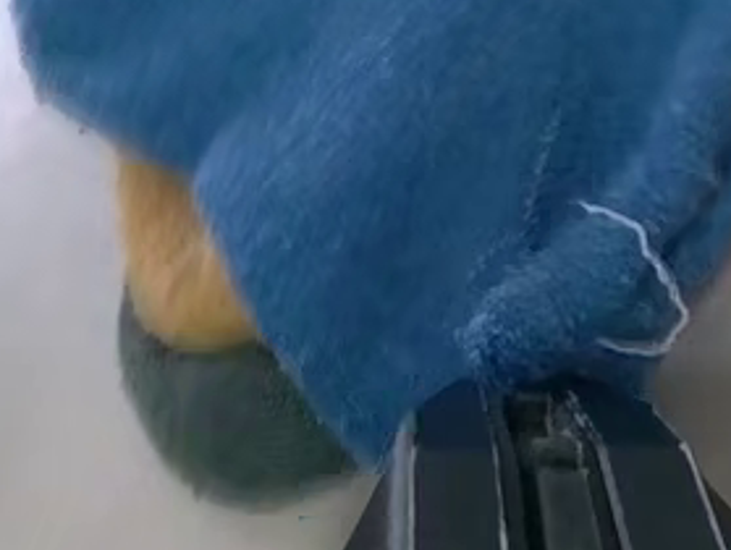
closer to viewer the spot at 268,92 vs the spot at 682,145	spot at 682,145
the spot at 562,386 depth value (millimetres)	90
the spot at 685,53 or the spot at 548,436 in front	spot at 548,436
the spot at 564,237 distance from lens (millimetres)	98
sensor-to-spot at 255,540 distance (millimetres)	137
